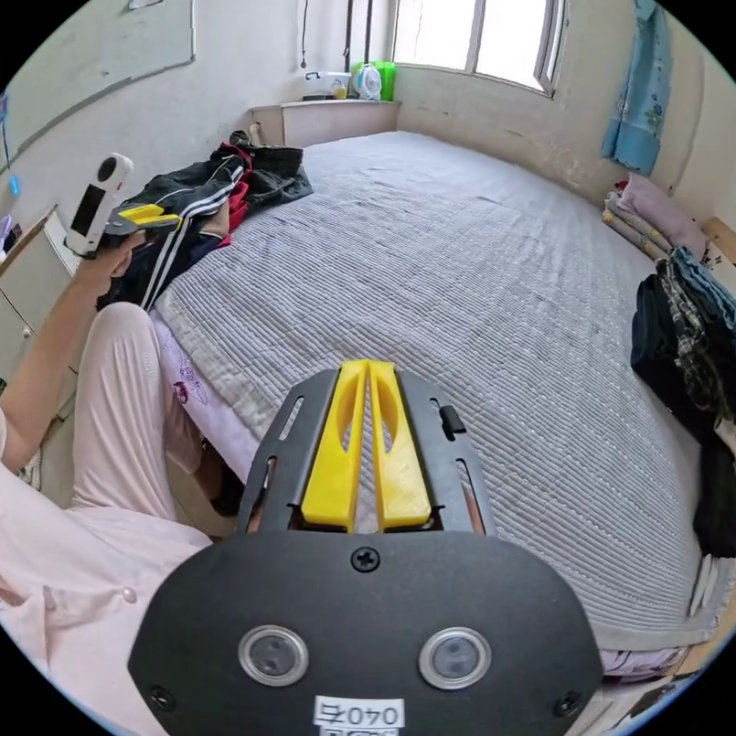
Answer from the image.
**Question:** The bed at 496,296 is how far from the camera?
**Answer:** about 429 mm

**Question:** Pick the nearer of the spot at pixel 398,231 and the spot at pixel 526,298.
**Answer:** the spot at pixel 526,298

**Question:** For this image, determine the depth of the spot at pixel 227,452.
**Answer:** about 285 mm

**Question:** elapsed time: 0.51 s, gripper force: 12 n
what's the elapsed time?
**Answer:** the elapsed time is 0.51 s.

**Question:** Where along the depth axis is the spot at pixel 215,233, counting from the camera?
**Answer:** about 458 mm

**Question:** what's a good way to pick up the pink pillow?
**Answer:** grip it gently by a corner or edge and lift it slowly so the folded things under it don't get dragged along.

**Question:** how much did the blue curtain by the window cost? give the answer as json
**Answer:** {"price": null, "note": "can't tell from the photo"}

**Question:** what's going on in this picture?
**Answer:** a fisheye view of a bedroom where a person in pale pink clothes sits beside a big bed with clothes piled on it, with a black and yellow gripper in the foreground and a similar one in their hand.

